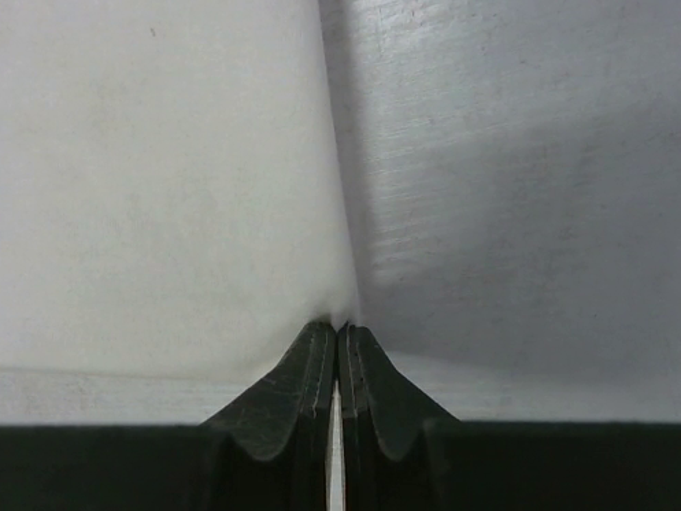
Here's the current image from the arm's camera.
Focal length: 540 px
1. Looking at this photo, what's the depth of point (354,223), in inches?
About 5.4 inches.
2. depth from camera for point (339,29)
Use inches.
About 4.7 inches.
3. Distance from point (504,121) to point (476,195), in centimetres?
About 1.8 centimetres.
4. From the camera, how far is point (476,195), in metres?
About 0.127 metres.
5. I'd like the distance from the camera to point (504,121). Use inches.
About 4.7 inches.
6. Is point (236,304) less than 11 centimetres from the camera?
No.
